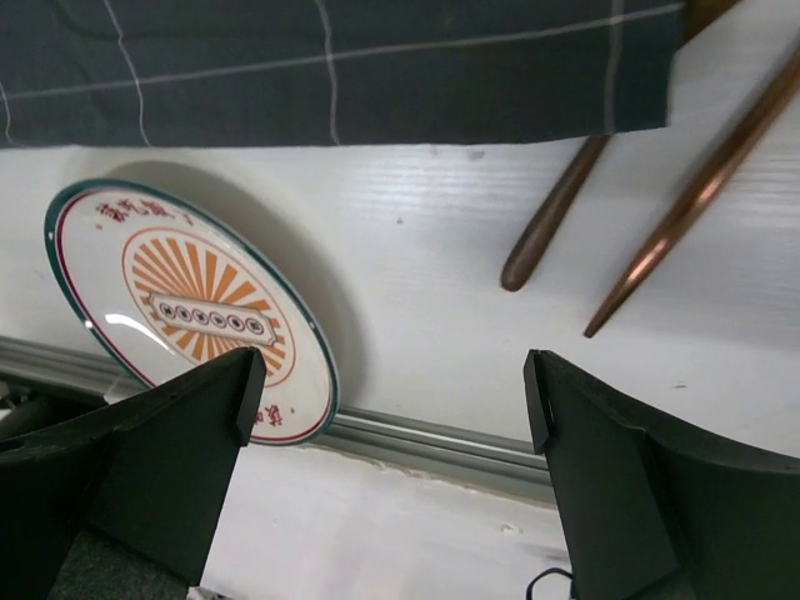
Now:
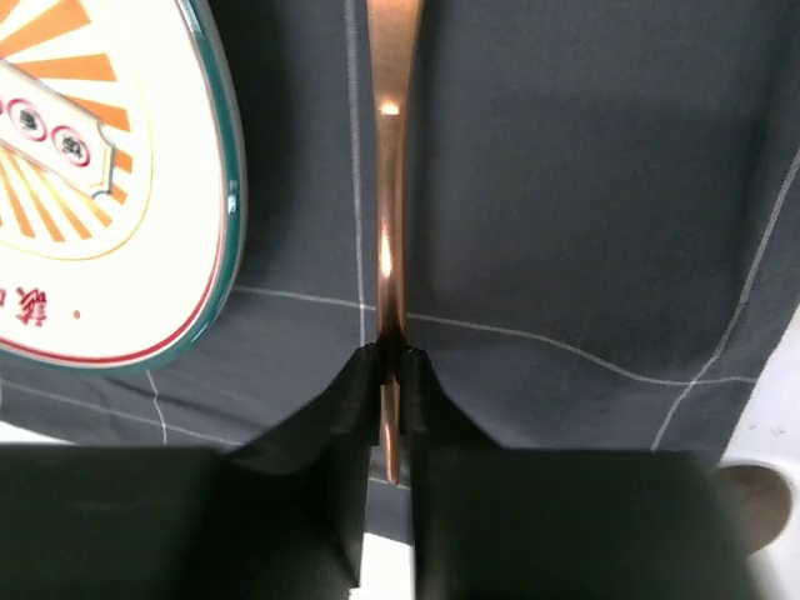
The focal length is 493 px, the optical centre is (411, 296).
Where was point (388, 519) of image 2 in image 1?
[360, 115]
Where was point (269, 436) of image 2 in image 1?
on the gripper
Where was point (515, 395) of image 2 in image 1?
out of view
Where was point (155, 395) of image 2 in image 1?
[120, 36]
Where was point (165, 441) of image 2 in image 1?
[142, 104]
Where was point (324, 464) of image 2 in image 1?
on the gripper
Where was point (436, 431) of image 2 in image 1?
on the gripper
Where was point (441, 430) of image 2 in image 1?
on the gripper
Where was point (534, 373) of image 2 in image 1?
out of view
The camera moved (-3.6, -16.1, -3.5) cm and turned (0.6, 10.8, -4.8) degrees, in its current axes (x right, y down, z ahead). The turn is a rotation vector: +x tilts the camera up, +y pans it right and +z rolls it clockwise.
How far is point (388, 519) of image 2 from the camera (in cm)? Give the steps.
In image 1: (360, 115)
Lens distortion: small
With the camera's turn undone = (360, 115) rotated by (-0.6, -10.8, 4.8) degrees = (279, 107)
Disparity in y = 107 − 519 = -412 px
Pixels from centre = 107 − 296 = -189 px
Depth = (focal length × move down − pixels from centre × move ahead) / disparity = (493 × (-16.1) − (-189) × (-3.5)) / (-412) = (-7937.3 − 661.5) / (-412) = -8598.8 / (-412) = 20.9 cm
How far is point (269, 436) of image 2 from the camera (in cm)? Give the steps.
In image 1: it moves with the camera, so can't triangulate
Estimated depth ≈ 8.3 cm
